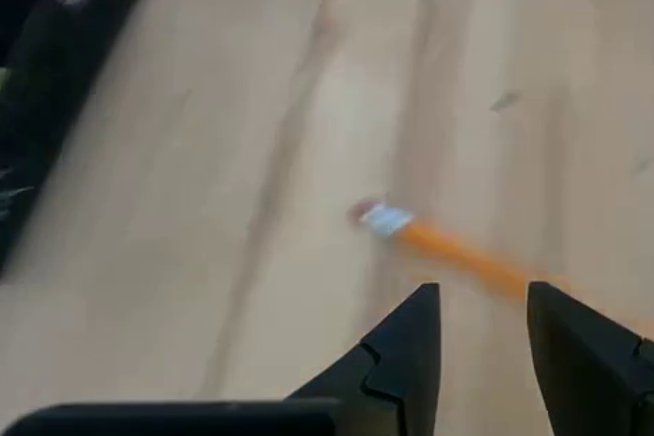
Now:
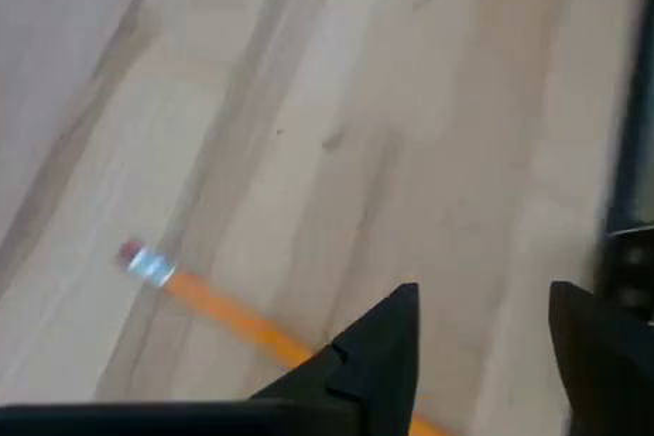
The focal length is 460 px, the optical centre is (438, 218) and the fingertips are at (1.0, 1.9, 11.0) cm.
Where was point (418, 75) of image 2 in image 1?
[562, 44]
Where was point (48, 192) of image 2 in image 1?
[283, 163]
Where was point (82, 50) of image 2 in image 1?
[288, 50]
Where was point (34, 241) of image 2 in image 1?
[279, 208]
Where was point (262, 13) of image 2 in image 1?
[420, 5]
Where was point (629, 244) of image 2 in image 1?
out of view
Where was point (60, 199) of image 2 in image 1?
[293, 171]
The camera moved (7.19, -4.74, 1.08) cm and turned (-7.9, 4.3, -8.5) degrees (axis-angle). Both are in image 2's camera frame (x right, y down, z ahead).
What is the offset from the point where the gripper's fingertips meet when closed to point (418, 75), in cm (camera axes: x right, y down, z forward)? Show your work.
Match in image 1: (562, 44)
Lens distortion: small
Corrected for the turn = (562, 44) rotated by (7.9, -4.3, 8.5) degrees = (562, -9)
Disparity in x = 562 - 418 = 144 px
Pixels from centre = 562 - 438 = 124 px
Depth = (focal length * move right - pixels from centre * move ahead) / disparity = (460 * 7.19 - 124 * 1.08) / 144 = (3307.4 - 133.92) / 144 = 3173.48 / 144 = 22.0 cm
Right of the camera = (x - centre x) * depth / focal length = (418 - 438) * 22.0 / 460 = -1.0 cm
Down from the camera = (y - centre y) * depth / focal length = (75 - 218) * 22.0 / 460 = -6.8 cm
From the fingertips = (right, down, depth) - fingertips = (-1.0, -6.8, 22.0) - (1.0, 1.9, 11.0) = (-2.0, -8.7, 11.0) cm
Between the fingers? no
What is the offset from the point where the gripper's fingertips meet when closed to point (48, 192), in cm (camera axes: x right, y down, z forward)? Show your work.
Match in image 1: (283, 163)
Lens distortion: small
Corrected for the turn = (283, 163) rotated by (7.9, -4.3, 8.5) degrees = (254, 68)
Disparity in x = 254 - 48 = 206 px
Pixels from centre = 254 - 438 = -184 px
Depth = (focal length * move right - pixels from centre * move ahead) / disparity = (460 * 7.19 - (-184) * 1.08) / 206 = (3307.4 - (-198.72)) / 206 = 3506.12 / 206 = 17.0 cm
Right of the camera: about -14.6 cm
Down from the camera: about -1.0 cm
From the fingertips = (right, down, depth) - fingertips = (-14.6, -1.0, 17.0) - (1.0, 1.9, 11.0) = (-15.6, -2.9, 6.0) cm
Between the fingers? no
